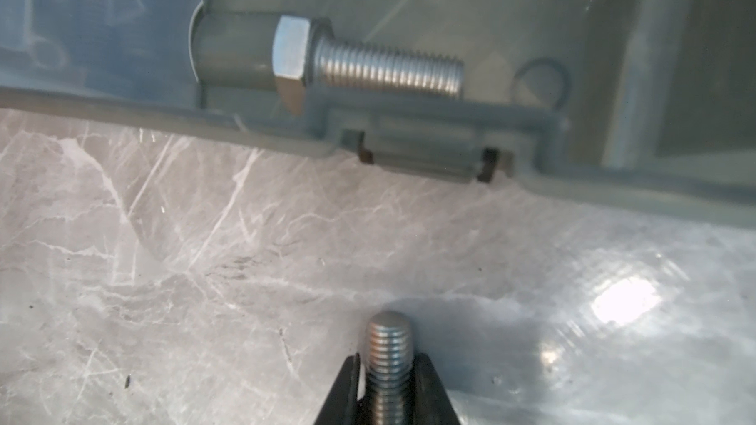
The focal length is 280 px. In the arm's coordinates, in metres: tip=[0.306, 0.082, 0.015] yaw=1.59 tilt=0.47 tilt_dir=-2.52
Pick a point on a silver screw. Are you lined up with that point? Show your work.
Silver screw: pixel (391, 351)
Spot straight below the gripper: (383, 370)
Offset right in the picture ~ 0.004 m
Offset up in the picture ~ 0.010 m
Picture right, in the arm's axes = (cos(yaw), sin(yaw)) = (cos(1.59), sin(1.59)) = (-0.019, 1.000)
Picture up, in the arm's axes = (-sin(yaw), cos(yaw)) = (-1.000, -0.019)
Move = offset right * picture right + offset up * picture up = 0.004 * (-0.019, 1.000) + 0.010 * (-1.000, -0.019) = (-0.010, 0.004) m
Goal = tip + move = (0.306, 0.082) + (-0.010, 0.004) = (0.296, 0.086) m
Length of the move = sqrt((-0.010)**2 + 0.004**2) = 0.011 m
Lined up (within 0.02 m)? 0.011 < 0.02, so yes
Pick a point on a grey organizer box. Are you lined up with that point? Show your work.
Grey organizer box: pixel (608, 150)
Spot straight below the gripper: (383, 370)
Offset right in the picture ~ 0.063 m
Offset up in the picture ~ 0.067 m
Picture right, in the arm's axes = (cos(yaw), sin(yaw)) = (cos(1.59), sin(1.59)) = (-0.019, 1.000)
Picture up, in the arm's axes = (-sin(yaw), cos(yaw)) = (-1.000, -0.019)
Move = offset right * picture right + offset up * picture up = 0.063 * (-0.019, 1.000) + 0.067 * (-1.000, -0.019) = (-0.068, 0.062) m
Goal = tip + move = (0.306, 0.082) + (-0.068, 0.062) = (0.238, 0.144) m
Length of the move = sqrt((-0.068)**2 + 0.062**2) = 0.092 m
Lined up (within 0.02 m)? 0.092 >= 0.02, so no
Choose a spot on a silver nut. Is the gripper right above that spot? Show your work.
Silver nut: pixel (297, 31)
Spot straight below the gripper: (383, 370)
Offset right in the picture ~ -0.015 m
Offset up in the picture ~ 0.093 m
Picture right, in the arm's axes = (cos(yaw), sin(yaw)) = (cos(1.59), sin(1.59)) = (-0.019, 1.000)
Picture up, in the arm's axes = (-sin(yaw), cos(yaw)) = (-1.000, -0.019)
Move = offset right * picture right + offset up * picture up = -0.015 * (-0.019, 1.000) + 0.093 * (-1.000, -0.019) = (-0.093, -0.017) m
Goal = tip + move = (0.306, 0.082) + (-0.093, -0.017) = (0.213, 0.065) m
Length of the move = sqrt((-0.093)**2 + (-0.017)**2) = 0.095 m
Lined up (within 0.02 m)? 0.095 >= 0.02, so no
